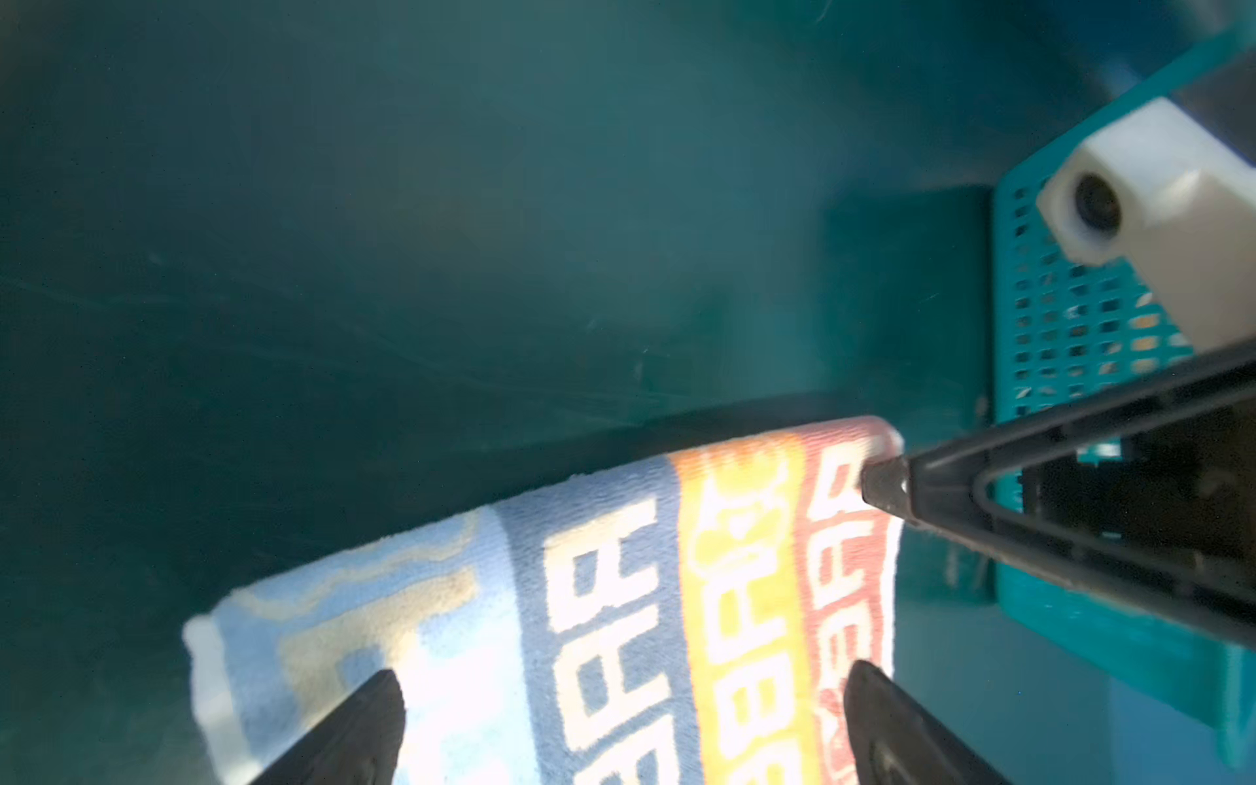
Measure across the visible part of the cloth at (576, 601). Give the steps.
Actual size ≈ 25.9 cm
Edges: (221, 601), (893, 601)
Size in pixels = 893 - 221 = 672 px
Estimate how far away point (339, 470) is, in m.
0.116
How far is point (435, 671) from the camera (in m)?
0.120
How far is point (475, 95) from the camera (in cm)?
13.0
